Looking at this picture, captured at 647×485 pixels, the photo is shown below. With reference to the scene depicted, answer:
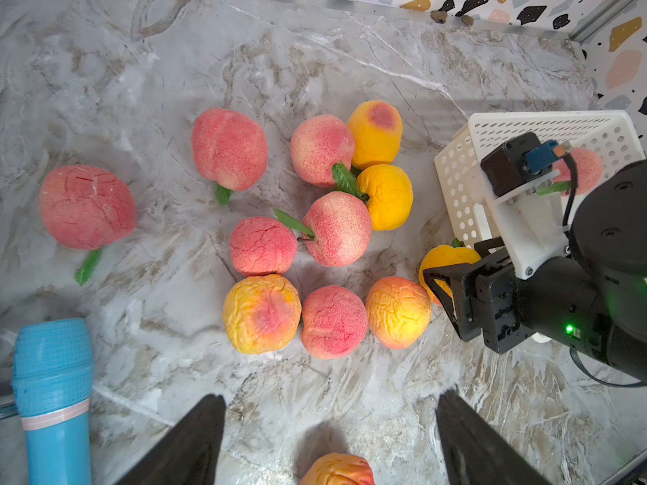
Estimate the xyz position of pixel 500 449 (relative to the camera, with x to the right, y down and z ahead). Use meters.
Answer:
(0.044, 0.048, 0.064)

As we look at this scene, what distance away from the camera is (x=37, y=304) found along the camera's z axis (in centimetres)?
24.0

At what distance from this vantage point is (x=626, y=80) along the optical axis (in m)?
0.558

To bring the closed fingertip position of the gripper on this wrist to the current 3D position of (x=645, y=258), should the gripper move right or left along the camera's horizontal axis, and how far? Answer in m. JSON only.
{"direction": "right", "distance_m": 0.126}

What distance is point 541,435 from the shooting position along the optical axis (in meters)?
0.355

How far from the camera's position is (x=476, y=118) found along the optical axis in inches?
12.64

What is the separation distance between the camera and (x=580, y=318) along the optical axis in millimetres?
168

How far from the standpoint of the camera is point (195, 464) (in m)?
0.076

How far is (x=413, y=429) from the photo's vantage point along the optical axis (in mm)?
307

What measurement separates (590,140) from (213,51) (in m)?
0.604

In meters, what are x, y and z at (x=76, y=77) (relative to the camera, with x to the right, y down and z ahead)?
(-0.248, -0.155, 0.287)

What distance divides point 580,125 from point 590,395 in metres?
0.389

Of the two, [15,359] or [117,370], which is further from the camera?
[117,370]

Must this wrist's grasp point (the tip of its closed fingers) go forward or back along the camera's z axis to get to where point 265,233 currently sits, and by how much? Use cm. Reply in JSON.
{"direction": "forward", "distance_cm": 15.4}

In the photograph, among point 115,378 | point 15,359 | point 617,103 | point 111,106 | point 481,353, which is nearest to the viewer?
point 15,359

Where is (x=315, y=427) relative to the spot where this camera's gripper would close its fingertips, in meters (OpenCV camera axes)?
(-0.011, 0.128, 0.186)

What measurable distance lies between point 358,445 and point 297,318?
0.160 meters

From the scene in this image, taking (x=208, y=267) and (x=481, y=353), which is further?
(x=481, y=353)

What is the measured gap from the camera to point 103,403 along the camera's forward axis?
237 millimetres

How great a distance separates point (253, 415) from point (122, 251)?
19.5cm

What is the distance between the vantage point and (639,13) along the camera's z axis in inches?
20.86

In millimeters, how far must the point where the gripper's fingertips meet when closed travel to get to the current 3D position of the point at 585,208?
153

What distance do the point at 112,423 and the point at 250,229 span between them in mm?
197

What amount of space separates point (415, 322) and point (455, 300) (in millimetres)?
52

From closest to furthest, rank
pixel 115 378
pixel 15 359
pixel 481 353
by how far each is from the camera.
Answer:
pixel 15 359
pixel 115 378
pixel 481 353

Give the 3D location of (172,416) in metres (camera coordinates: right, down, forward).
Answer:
(-0.138, 0.150, 0.248)

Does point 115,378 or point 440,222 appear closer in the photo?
point 115,378
